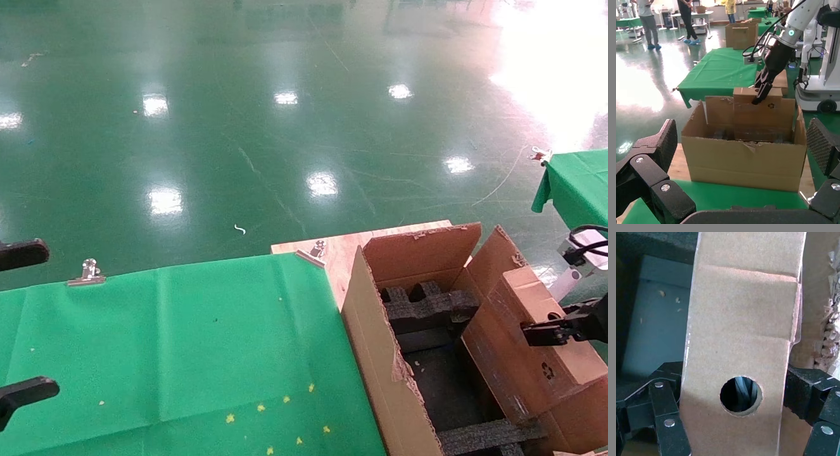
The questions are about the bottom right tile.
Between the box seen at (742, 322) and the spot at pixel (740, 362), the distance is 20 millimeters.
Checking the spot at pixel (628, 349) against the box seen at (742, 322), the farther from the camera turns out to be the spot at pixel (628, 349).
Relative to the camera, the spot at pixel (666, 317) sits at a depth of 443 millimeters.
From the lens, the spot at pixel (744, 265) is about 118 millimeters away.
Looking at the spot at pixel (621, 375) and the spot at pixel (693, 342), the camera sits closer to the spot at pixel (693, 342).
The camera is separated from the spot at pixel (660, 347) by 444 millimeters.
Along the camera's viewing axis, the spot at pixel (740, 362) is 119 millimeters out.
